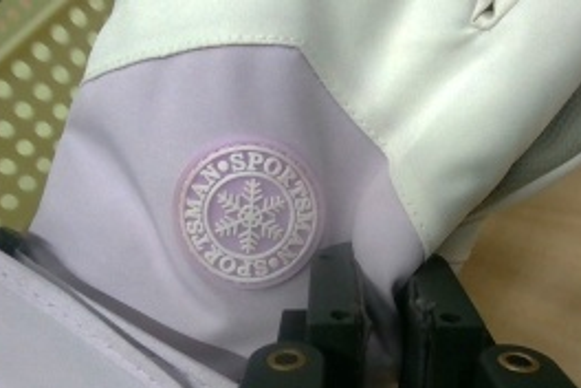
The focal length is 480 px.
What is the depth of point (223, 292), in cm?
10.4
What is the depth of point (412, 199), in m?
0.092
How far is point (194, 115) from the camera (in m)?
0.093
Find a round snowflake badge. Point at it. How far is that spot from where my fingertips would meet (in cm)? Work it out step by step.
Where the fingertips would meet: pixel (365, 292), depth: about 11.2 cm
Round snowflake badge: pixel (249, 217), depth: about 9.7 cm
Ahead = object depth - fingertip depth = 9.7 - 11.2 = -1.5 cm
Right of the fingertips: about -2.4 cm
Down from the fingertips: about -1.6 cm
Straight-line distance = sqrt(ahead^2 + right^2 + down^2) = sqrt((-1.5)^2 + (-2.4)^2 + (-1.6)^2) = 3.3 cm
